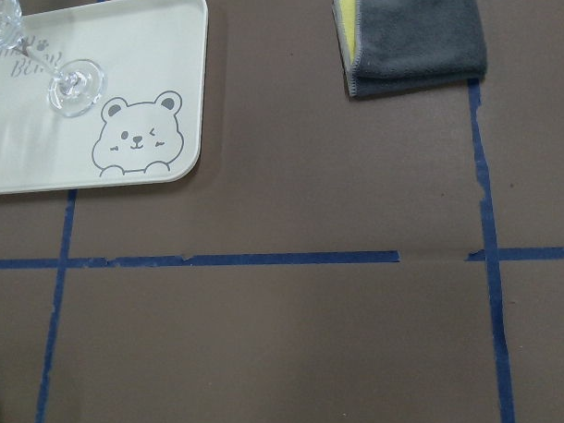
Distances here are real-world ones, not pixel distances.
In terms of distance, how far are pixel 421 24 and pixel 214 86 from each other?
0.685 ft

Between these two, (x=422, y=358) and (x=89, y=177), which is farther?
(x=89, y=177)

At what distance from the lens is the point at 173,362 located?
379 mm

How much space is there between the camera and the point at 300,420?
13.52 inches

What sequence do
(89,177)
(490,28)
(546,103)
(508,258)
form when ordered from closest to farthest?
(508,258), (546,103), (490,28), (89,177)

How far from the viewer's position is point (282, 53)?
436 millimetres

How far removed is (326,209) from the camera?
0.383 m

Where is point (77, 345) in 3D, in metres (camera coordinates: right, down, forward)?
(-0.192, 0.126, 0.403)

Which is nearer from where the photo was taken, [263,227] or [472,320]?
[472,320]

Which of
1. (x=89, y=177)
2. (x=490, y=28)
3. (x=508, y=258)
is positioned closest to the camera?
(x=508, y=258)

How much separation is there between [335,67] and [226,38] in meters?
0.125

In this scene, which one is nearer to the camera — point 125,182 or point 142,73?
point 125,182

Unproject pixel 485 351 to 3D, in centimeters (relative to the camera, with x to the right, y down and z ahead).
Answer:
(15.6, 10.8, 32.6)

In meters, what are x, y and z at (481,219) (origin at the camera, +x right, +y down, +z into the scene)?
(0.165, 0.007, 0.352)

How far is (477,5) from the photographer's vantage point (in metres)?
0.399

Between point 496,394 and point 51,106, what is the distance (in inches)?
20.37

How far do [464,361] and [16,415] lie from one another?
40.1cm

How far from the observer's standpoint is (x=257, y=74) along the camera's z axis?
43.6cm

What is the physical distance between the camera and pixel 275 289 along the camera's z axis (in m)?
0.375

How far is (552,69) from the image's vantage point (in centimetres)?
37.0

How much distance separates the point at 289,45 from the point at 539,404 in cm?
38.1

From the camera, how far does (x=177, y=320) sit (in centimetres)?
38.8

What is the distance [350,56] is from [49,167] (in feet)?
1.097
